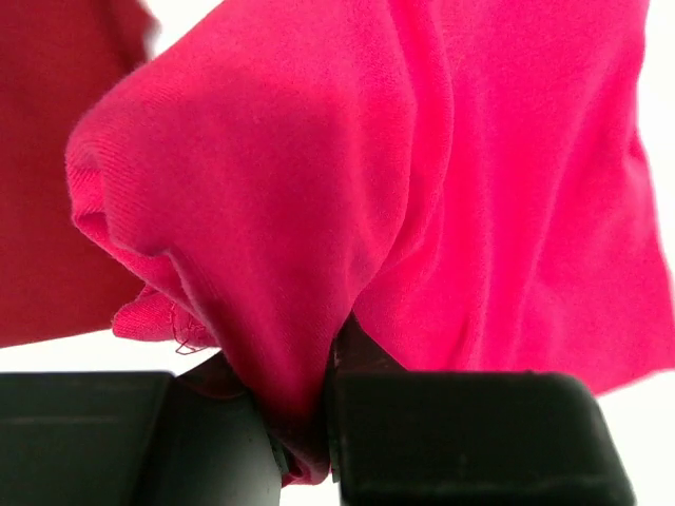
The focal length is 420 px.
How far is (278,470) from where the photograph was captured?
9.6cm

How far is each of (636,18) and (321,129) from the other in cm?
13.4

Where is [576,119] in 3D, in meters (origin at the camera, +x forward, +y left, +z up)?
(0.153, -0.092, 0.051)

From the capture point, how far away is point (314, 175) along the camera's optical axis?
0.305 feet

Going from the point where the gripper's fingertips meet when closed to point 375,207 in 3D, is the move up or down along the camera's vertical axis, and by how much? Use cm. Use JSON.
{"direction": "up", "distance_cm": 3.0}

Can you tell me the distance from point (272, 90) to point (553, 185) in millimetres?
122

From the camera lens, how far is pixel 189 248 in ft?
0.250

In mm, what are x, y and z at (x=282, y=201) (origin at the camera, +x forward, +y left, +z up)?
(90, 10, 12)

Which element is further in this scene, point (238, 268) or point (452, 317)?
point (452, 317)

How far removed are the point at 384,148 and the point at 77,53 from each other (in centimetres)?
13.3

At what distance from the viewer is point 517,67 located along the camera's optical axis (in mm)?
142

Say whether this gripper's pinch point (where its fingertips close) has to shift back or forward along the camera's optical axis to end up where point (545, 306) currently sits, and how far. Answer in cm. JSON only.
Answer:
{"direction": "forward", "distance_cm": 2.8}

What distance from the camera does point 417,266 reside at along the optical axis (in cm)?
13.7

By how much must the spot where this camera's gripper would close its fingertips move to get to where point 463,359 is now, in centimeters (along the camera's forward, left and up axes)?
(0.9, -5.7, -2.3)

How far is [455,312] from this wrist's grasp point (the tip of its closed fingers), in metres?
0.052

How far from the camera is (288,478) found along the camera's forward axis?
10.9 centimetres

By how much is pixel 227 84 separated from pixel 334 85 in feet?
0.089

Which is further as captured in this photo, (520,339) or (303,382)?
(520,339)

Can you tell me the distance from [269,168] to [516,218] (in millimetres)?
112

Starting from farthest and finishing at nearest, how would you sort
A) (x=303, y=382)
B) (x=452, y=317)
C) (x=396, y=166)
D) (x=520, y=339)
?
(x=520, y=339) > (x=452, y=317) > (x=396, y=166) > (x=303, y=382)

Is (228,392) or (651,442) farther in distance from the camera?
(651,442)

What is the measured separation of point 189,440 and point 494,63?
0.146 metres

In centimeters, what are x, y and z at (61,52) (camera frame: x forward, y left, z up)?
(15.6, 10.2, 7.8)

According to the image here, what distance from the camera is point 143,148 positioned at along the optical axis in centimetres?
7.2

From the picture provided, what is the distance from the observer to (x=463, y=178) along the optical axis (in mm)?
147

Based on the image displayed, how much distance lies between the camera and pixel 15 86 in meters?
0.154

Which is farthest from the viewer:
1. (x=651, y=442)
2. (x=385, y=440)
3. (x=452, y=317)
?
(x=651, y=442)
